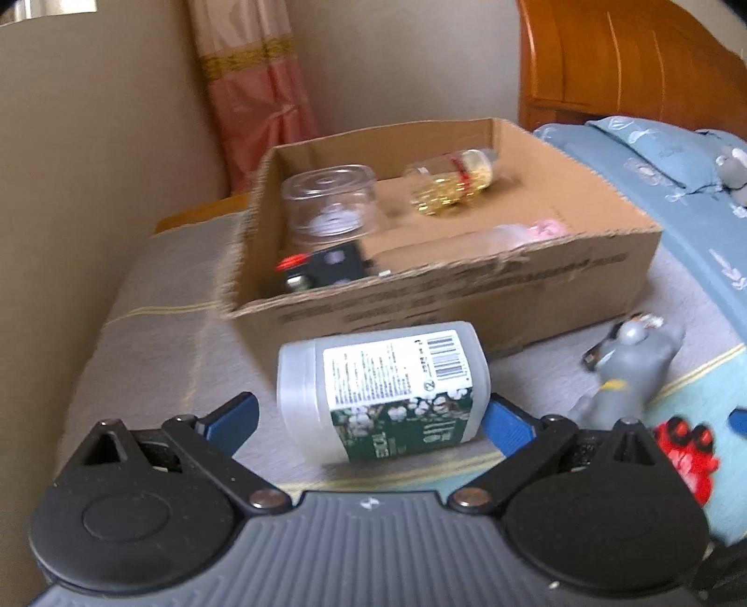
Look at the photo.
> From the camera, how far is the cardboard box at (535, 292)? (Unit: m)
0.163 metres
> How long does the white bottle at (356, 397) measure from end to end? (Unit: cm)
7.6 centimetres
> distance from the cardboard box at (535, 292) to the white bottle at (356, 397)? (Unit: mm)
107 millimetres
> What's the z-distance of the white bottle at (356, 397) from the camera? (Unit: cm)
11.8 centimetres
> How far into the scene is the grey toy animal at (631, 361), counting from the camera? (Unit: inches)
5.3 inches
